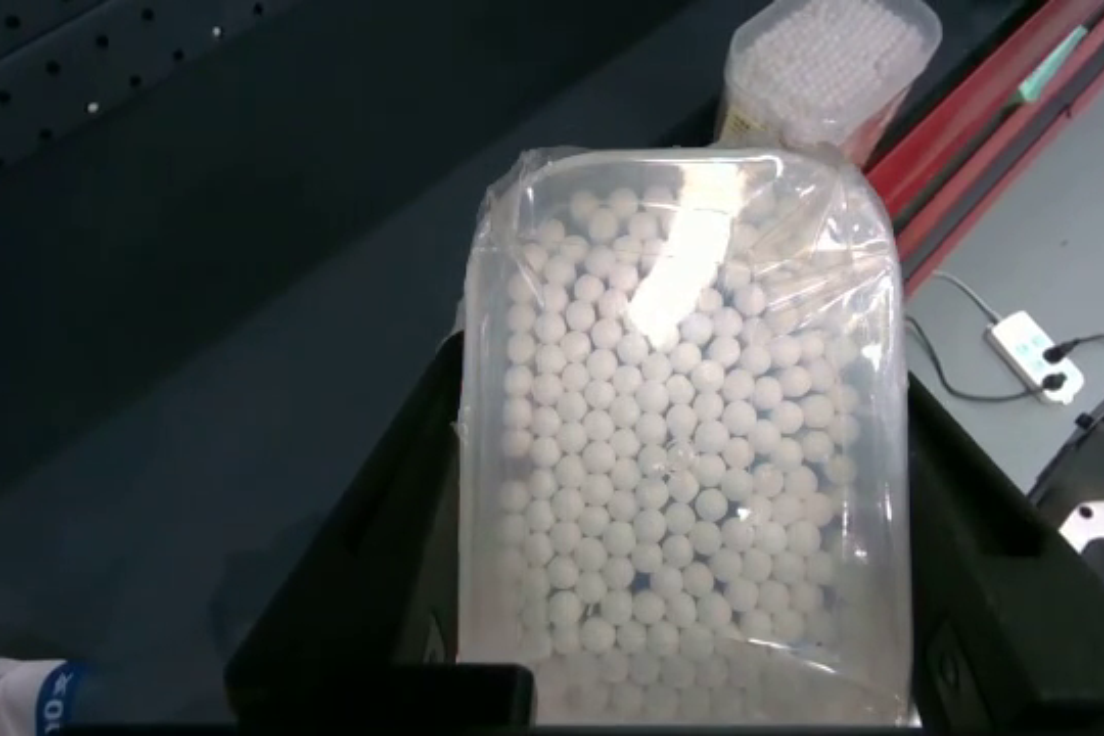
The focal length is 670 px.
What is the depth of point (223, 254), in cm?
32.0
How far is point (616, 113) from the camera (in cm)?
35.6
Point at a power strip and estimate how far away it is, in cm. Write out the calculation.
Position in the image: (1017, 338)
Edges: (1001, 321), (1071, 398)
Size in the image = sqrt((1071 - 1001)^2 + (398 - 321)^2) = 104 px
Actual size: about 18.9 cm
Distance = focal length * actual size / size in the image = 670 * 18.9 / 104 = 121.8 cm
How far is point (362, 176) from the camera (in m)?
0.339
